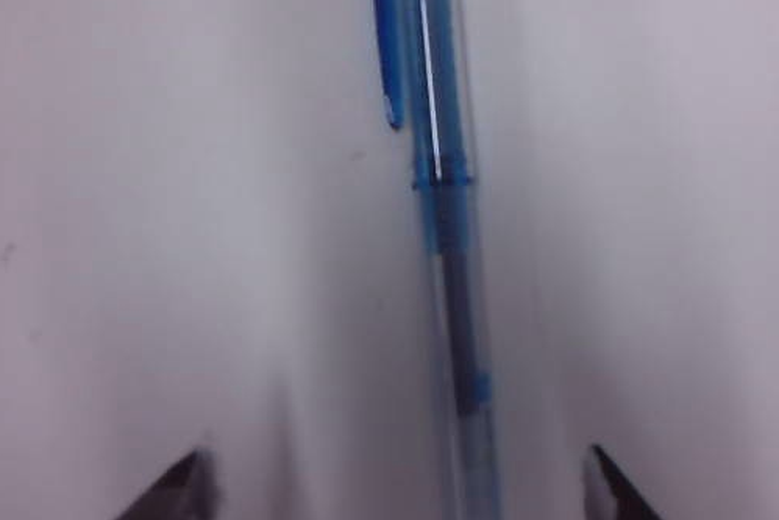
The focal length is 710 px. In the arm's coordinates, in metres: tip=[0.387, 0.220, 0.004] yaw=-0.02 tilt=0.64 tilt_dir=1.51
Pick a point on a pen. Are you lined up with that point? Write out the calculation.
Pen: pixel (450, 281)
Spot straight below the gripper: (403, 385)
Gap right in the picture ≈ 0.009 m
Gap up in the picture ≈ 0.022 m
Picture right, in the arm's axes = (cos(yaw), sin(yaw)) = (cos(-0.02), sin(-0.02)) = (1.000, -0.020)
Picture up, in the arm's axes = (-sin(yaw), cos(yaw)) = (0.020, 1.000)
Move = gap right · picture right + gap up · picture up = 0.009 · (1.000, -0.020) + 0.022 · (0.020, 1.000) = (0.009, 0.022) m
New position = tip + move = (0.387, 0.220) + (0.009, 0.022) = (0.396, 0.242) m
Distance to move = √(0.009² + 0.022²) = 0.024 m
Lined up (within 0.02 m)? 0.024 ≥ 0.02, so no
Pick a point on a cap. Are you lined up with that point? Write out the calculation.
Cap: pixel (419, 16)
Spot straight below the gripper: (403, 385)
Gap right in the picture ≈ 0.002 m
Gap up in the picture ≈ 0.074 m
Picture right, in the arm's axes = (cos(yaw), sin(yaw)) = (cos(-0.02), sin(-0.02)) = (1.000, -0.020)
Picture up, in the arm's axes = (-sin(yaw), cos(yaw)) = (0.020, 1.000)
Move = gap right · picture right + gap up · picture up = 0.002 · (1.000, -0.020) + 0.074 · (0.020, 1.000) = (0.003, 0.074) m
New position = tip + move = (0.387, 0.220) + (0.003, 0.074) = (0.390, 0.294) m
Distance to move = √(0.003² + 0.074²) = 0.074 m
Lined up (within 0.02 m)? 0.074 ≥ 0.02, so no
